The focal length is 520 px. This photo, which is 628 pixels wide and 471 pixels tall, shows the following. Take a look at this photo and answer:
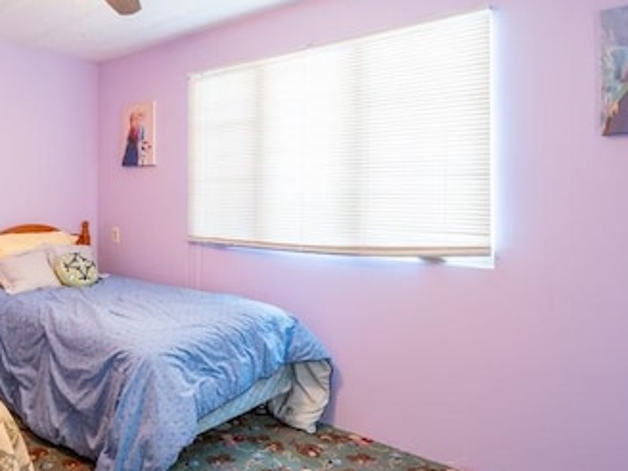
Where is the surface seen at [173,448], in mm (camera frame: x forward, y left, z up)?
(2048, 559, -817)

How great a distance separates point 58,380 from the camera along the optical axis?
2.33 m

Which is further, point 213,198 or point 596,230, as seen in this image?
point 213,198

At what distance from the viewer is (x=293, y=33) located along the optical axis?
9.42 feet

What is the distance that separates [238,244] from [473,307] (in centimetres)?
135

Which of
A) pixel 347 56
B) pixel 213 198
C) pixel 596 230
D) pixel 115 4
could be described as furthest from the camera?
pixel 213 198

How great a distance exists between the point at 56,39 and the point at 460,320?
9.67 feet

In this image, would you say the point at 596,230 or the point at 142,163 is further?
the point at 142,163

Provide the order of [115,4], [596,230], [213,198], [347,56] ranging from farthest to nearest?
1. [213,198]
2. [347,56]
3. [596,230]
4. [115,4]

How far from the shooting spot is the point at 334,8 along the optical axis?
2722 mm

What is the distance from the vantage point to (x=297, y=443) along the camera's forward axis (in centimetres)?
276

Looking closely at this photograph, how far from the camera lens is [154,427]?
6.61 ft

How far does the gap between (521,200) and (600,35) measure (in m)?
0.69

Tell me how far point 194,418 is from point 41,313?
1060 mm

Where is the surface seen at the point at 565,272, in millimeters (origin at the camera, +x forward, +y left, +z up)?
(2344, -949, -125)

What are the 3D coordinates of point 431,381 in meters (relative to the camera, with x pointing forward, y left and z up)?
(2.68, -0.50, -0.66)

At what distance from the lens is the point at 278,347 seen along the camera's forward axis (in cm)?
272

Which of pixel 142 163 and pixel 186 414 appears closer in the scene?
pixel 186 414

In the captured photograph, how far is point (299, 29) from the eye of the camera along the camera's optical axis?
285 cm

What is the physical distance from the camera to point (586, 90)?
2231 mm

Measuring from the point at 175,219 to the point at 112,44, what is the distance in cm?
132

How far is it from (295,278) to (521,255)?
1132 mm

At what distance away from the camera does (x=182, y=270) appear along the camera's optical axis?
348 cm
